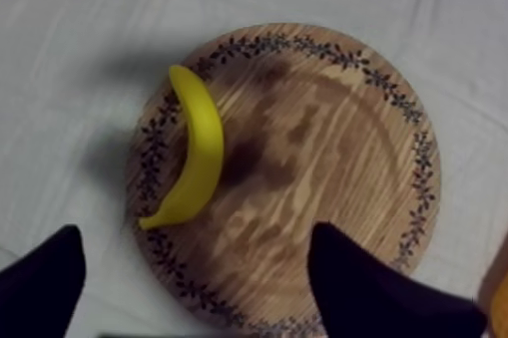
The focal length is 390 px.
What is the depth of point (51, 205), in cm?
37.7
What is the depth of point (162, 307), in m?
0.37
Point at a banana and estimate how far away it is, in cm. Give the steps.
Position in the image: (188, 197)
Edges: (174, 223), (202, 81)
Size in pixels = √((202 - 174)² + (223 - 81)²) = 145 px
True size ≈ 12.9 cm
Distance from the camera = focal length · true size / size in pixels = 390 · 12.9 / 145 = 34.7 cm
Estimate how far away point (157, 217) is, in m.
0.34
